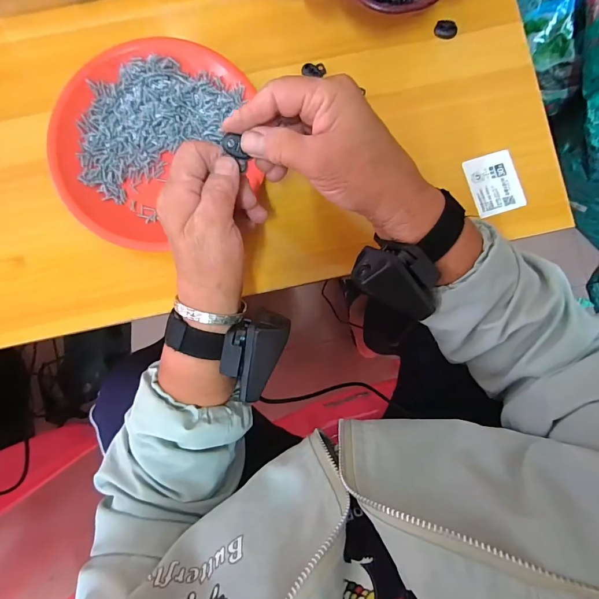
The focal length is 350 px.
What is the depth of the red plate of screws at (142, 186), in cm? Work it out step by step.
Edge pixels: (193, 42), (86, 227)
Real size ≈ 20.1 cm
Apparent size = sqrt((193 - 86)^2 + (227 - 42)^2) = 214 px
Depth = focal length * real size / apparent size = 350 * 20.1 / 214 = 32.9 cm
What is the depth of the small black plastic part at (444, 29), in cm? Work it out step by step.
Edge pixels: (433, 30), (458, 30)
Real size ≈ 2.5 cm
Apparent size = 458 - 433 = 25 px
Depth = focal length * real size / apparent size = 350 * 2.5 / 25 = 35.0 cm
